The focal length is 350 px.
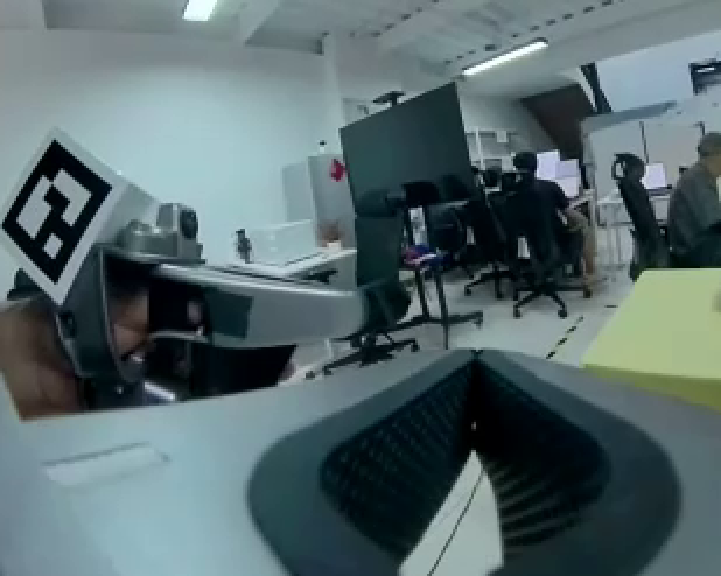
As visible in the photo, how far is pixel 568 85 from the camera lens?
3990 millimetres

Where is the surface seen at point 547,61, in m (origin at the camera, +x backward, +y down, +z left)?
(-3.525, -2.973, -2.367)

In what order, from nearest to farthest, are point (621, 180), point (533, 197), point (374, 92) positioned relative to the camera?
point (621, 180) → point (533, 197) → point (374, 92)

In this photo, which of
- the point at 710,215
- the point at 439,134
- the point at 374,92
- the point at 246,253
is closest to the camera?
the point at 710,215

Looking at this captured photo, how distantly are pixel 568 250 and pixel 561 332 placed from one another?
2.065ft

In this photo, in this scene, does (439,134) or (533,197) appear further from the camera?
(533,197)

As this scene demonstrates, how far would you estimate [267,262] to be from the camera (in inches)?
101.70

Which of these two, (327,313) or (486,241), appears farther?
(486,241)

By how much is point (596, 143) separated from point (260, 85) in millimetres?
4764

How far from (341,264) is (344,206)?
0.693 metres

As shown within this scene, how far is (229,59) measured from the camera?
2.930 metres

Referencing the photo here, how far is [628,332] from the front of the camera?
657mm

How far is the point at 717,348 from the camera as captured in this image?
18.33 inches

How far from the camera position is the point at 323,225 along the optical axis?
2564mm

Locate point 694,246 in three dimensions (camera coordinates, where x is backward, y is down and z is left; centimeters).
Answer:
(-130.9, -10.2, -171.6)

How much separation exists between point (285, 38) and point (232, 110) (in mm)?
1011

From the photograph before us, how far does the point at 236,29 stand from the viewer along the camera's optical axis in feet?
9.305

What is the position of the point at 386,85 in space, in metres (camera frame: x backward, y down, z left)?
(-3.617, -2.286, -0.180)

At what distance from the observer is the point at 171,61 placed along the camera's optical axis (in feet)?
8.835

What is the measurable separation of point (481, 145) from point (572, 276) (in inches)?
93.76

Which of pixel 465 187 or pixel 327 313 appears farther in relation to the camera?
pixel 465 187

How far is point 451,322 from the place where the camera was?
2.624m

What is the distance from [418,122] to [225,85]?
6.732 feet
